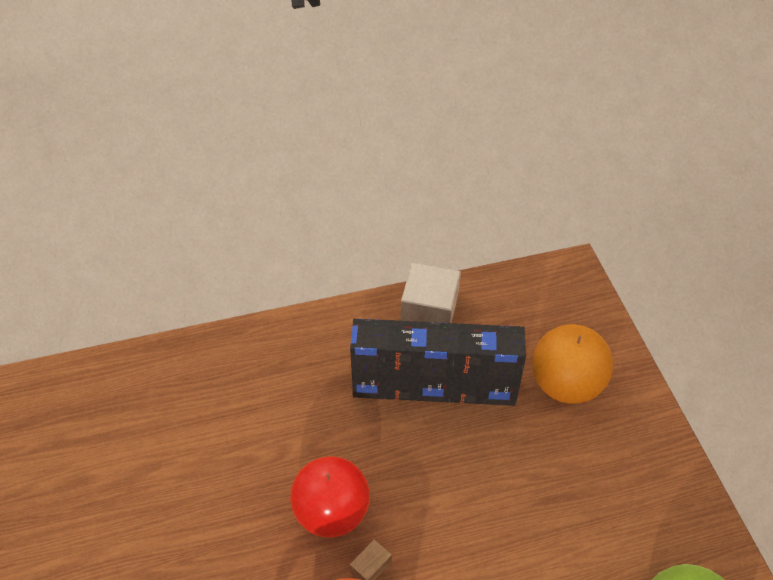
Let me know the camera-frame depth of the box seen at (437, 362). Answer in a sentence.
It's 871 mm away.
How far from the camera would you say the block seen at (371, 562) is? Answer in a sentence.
It's 802 mm away.
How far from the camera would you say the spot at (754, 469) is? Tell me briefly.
About 1638 mm.
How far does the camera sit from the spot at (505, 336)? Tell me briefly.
Somewhere near 870 mm.
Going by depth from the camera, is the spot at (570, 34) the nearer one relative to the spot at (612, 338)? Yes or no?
no
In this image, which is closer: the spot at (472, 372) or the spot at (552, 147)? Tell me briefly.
Closer: the spot at (472, 372)
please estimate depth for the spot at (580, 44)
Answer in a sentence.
That's 2446 mm.
